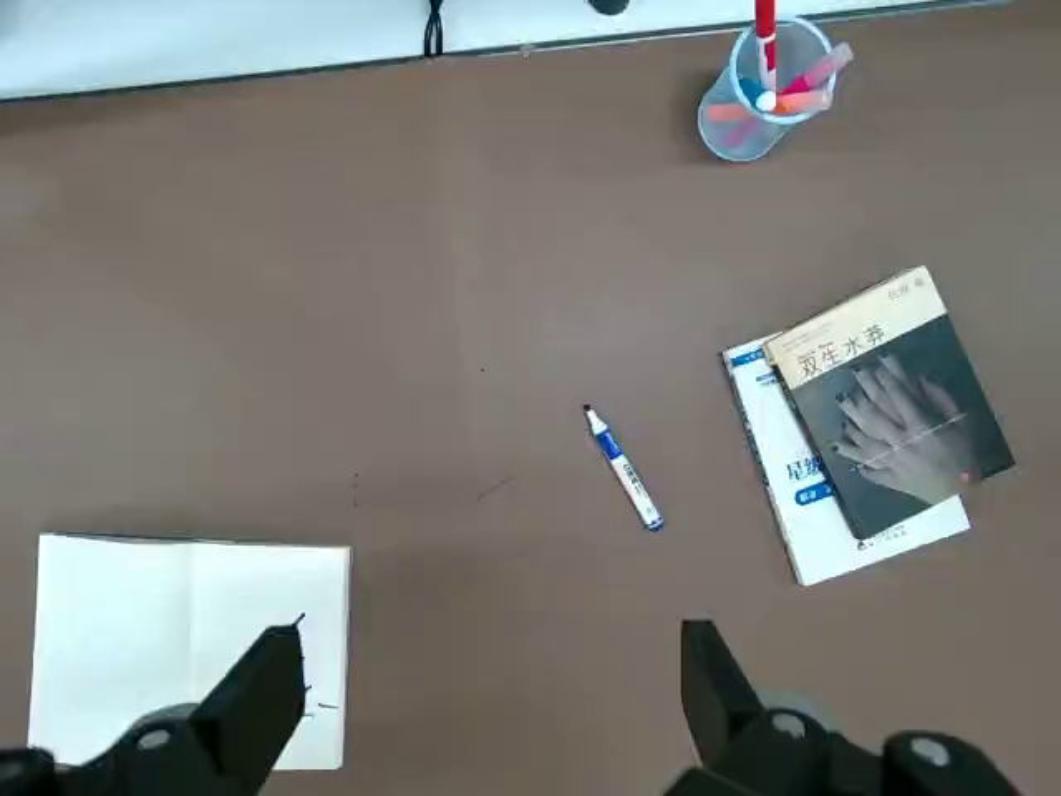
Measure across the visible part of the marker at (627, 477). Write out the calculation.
Physical size: about 13.6 cm
Endpoints: (587, 405), (657, 529)
Apparent size = sqrt((657 - 587)^2 + (529 - 405)^2) = 142 px
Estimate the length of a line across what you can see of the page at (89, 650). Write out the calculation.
Physical size: about 14.4 cm
Endpoints: (33, 647), (187, 656)
Apparent size = sqrt((187 - 33)^2 + (656 - 647)^2) = 154 px
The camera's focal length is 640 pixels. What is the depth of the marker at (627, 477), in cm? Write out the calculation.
Distance = focal length * physical size / apparent size = 640 * 13.6 / 142 = 61.3 cm
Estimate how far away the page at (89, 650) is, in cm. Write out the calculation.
Distance = focal length * physical size / apparent size = 640 * 14.4 / 154 = 59.8 cm
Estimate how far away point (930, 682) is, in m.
0.62
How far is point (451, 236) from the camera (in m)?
0.62
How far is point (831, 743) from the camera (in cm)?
9.5
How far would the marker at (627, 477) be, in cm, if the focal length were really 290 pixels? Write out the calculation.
Distance = focal length * physical size / apparent size = 290 * 13.6 / 142 = 27.8 cm
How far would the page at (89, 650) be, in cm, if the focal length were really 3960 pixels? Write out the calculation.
Distance = focal length * physical size / apparent size = 3960 * 14.4 / 154 = 370.3 cm
